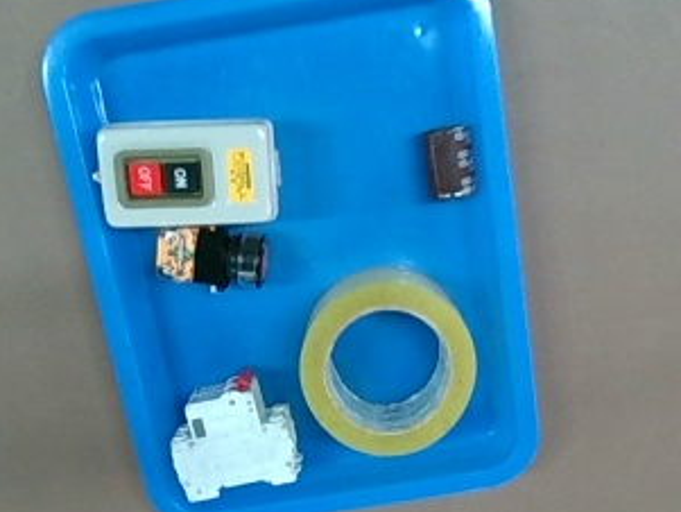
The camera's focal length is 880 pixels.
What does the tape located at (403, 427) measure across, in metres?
0.108 m wide.
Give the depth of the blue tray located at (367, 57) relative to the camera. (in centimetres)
Estimated at 53.5 cm.
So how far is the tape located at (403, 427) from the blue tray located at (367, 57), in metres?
0.231 m
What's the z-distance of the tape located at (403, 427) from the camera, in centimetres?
The depth is 56.8 cm.
